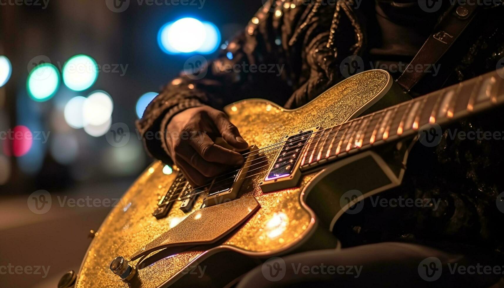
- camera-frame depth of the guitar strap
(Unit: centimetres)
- The guitar strap lies at roughly 58.3 cm from the camera.
